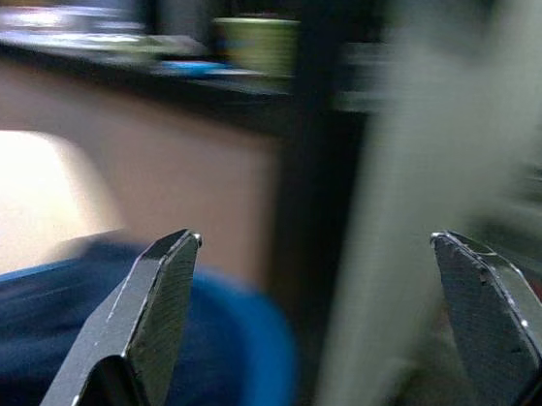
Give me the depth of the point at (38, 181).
20.7 in
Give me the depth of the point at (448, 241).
4.0 in
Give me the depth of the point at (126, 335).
2.8 in
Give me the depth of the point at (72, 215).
21.4 in
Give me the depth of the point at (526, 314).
2.8 in
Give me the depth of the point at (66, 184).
21.5 in
